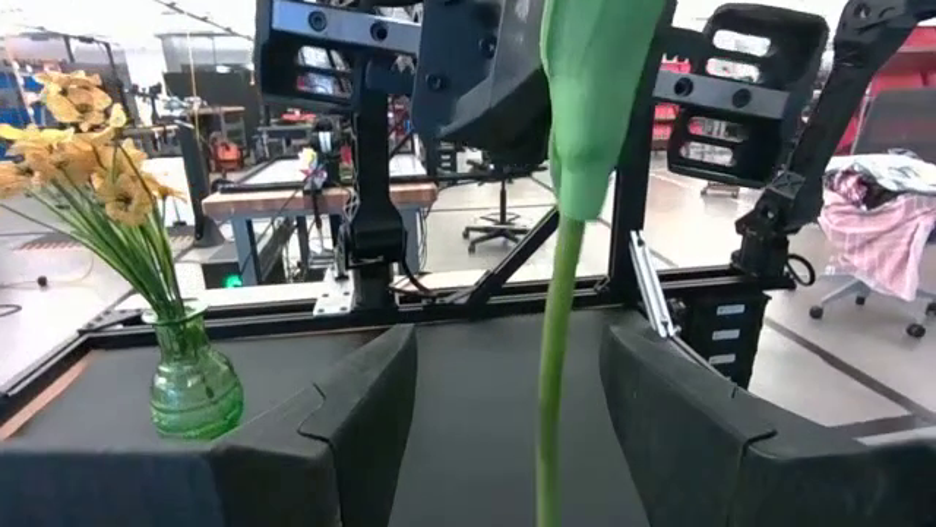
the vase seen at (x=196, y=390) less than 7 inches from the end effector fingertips no
